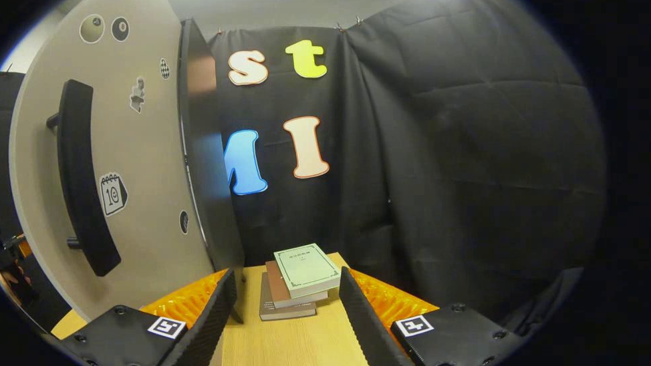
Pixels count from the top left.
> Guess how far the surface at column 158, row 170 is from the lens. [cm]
20.7 cm
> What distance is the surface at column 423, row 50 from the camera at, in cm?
59.1 cm
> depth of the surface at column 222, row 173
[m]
0.580 m
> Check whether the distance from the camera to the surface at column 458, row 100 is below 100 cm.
Yes
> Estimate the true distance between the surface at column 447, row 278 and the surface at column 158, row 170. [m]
0.900 m
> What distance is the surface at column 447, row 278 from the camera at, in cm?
62.8 cm
